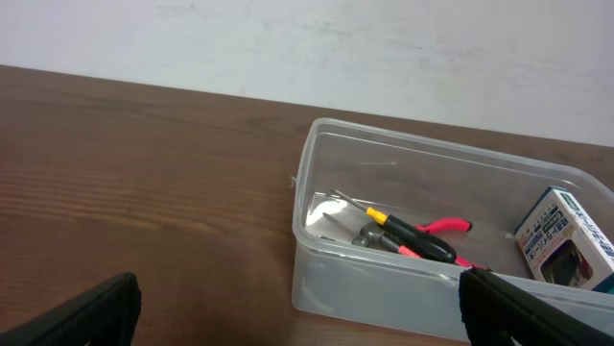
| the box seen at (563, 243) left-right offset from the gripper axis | 24.8 cm right. |
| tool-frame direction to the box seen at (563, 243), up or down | Down. |
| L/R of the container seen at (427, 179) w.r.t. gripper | Right. |
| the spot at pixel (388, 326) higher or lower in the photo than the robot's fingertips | Lower. |
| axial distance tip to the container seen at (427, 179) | 26.1 cm. |
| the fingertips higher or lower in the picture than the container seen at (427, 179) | Lower. |
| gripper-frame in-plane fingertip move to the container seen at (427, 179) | 14.2 cm right; 9.7 cm down. |
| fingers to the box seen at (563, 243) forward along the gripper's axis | 16.9 cm. |
